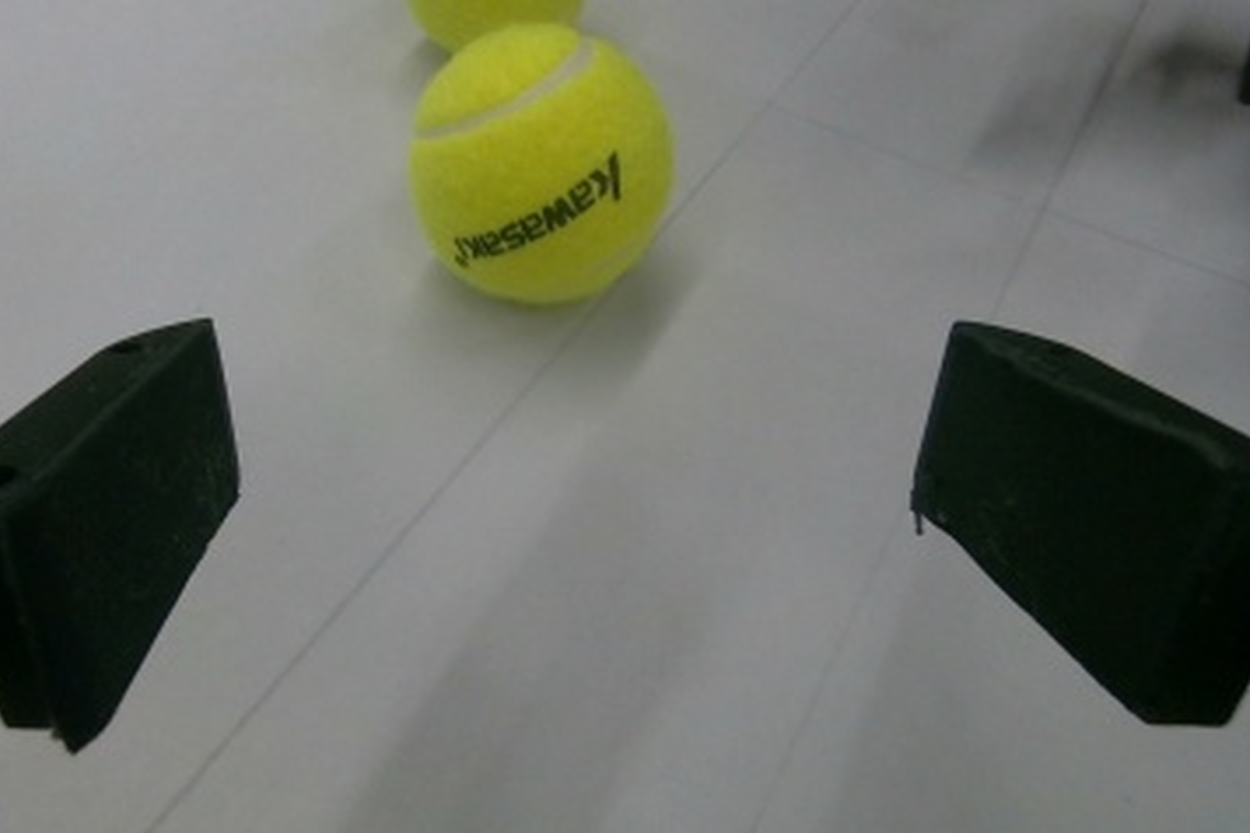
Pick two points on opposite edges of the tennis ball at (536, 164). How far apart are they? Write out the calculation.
Physical size ≈ 6.1 cm
Edges: (411, 164), (670, 164)
Apparent size = 670 − 411 = 259 px
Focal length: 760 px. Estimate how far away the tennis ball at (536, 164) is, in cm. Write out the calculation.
Distance from the camera = focal length × physical size ÷ apparent size = 760 × 6.1 ÷ 259 = 17.9 cm
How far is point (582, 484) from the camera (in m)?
0.18
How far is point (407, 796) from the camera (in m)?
0.14
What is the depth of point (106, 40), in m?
0.29
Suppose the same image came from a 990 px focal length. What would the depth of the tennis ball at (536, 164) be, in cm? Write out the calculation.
Distance from the camera = focal length × physical size ÷ apparent size = 990 × 6.1 ÷ 259 = 23.3 cm
